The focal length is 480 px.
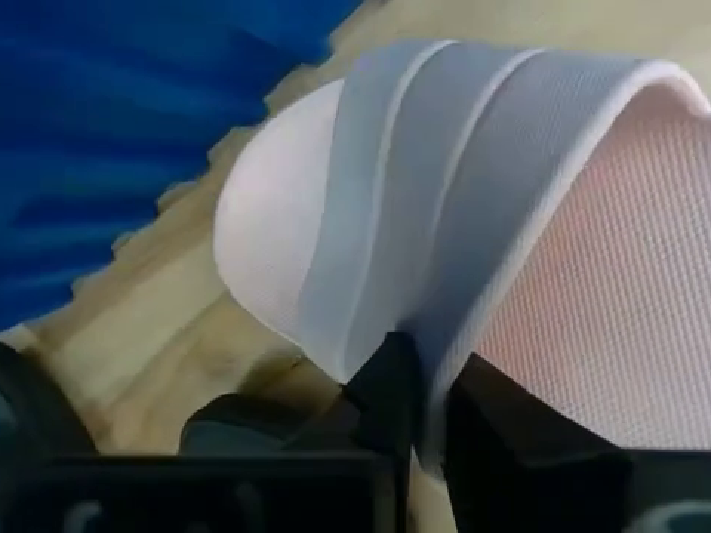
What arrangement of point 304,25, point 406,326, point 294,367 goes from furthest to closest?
point 294,367
point 304,25
point 406,326

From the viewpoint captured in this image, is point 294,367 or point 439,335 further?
point 294,367

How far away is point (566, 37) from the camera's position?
140mm

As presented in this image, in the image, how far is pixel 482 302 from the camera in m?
0.088

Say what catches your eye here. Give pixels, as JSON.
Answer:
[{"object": "pink slide", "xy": [520, 237]}]

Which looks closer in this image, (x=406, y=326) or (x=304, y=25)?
(x=406, y=326)

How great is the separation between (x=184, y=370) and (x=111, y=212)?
0.074 meters

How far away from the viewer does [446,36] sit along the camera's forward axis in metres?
0.151

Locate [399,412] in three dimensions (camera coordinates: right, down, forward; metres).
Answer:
(0.006, 0.021, 0.068)

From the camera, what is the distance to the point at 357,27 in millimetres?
160

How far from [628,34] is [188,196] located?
6.30 inches

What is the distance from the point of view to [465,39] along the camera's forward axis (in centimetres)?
15.0

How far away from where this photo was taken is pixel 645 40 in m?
0.134

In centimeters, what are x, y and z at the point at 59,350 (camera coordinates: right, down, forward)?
(-13.8, 3.9, 22.8)

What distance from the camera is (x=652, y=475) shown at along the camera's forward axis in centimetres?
3.4

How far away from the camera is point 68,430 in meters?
0.225

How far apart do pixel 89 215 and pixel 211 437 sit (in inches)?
3.47

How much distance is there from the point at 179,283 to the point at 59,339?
7.5 cm
